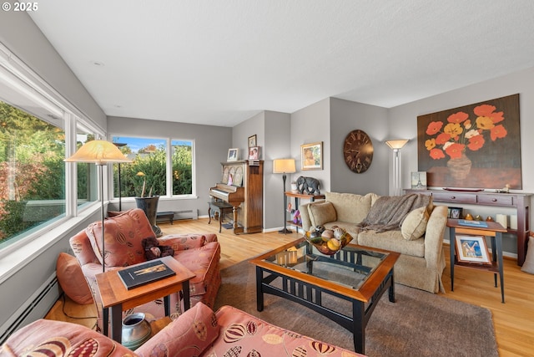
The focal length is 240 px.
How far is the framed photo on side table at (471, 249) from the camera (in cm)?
236.1
